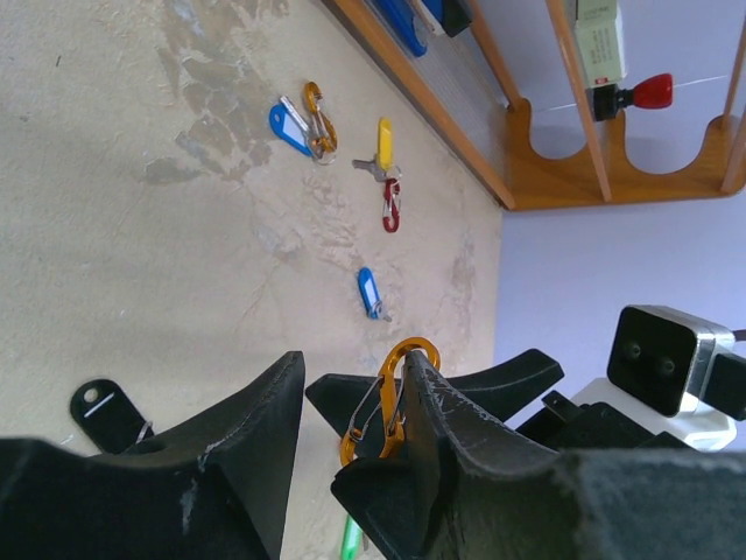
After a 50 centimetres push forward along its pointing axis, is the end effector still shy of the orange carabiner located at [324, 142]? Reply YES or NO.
NO
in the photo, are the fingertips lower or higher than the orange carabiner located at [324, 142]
In the photo, the fingertips appear lower than the orange carabiner located at [324, 142].
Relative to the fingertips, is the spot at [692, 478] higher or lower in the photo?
In the photo, the spot at [692, 478] appears lower than the fingertips.
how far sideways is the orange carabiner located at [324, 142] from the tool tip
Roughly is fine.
Something like 3 centimetres left.
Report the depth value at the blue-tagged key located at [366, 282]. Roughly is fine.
The depth is 39 centimetres.
